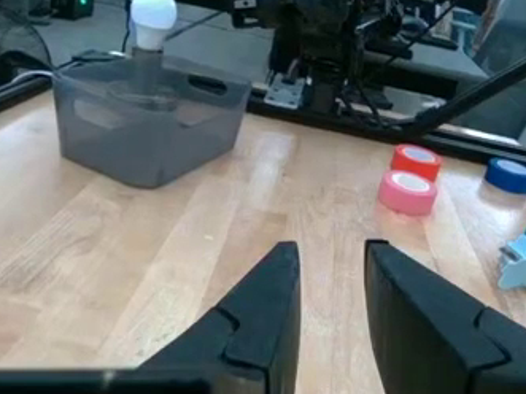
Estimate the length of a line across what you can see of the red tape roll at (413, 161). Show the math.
True size ≈ 5.9 cm
Edge pixels: (394, 154), (440, 169)
Size in pixels = √((440 - 394)² + (169 - 154)²) = 48 px
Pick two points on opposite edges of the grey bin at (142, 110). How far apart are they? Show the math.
True size ≈ 19.7 cm
Edge pixels: (55, 95), (233, 143)
Size in pixels = √((233 - 55)² + (143 - 95)²) = 184 px
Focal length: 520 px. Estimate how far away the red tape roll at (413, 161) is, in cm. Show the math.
Distance = focal length · true size / size in pixels = 520 · 5.9 / 48 = 63.9 cm
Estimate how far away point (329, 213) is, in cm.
51.6
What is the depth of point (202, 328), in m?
0.07
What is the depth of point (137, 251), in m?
0.40
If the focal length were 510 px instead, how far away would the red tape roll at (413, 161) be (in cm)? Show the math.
Distance = focal length · true size / size in pixels = 510 · 5.9 / 48 = 62.7 cm
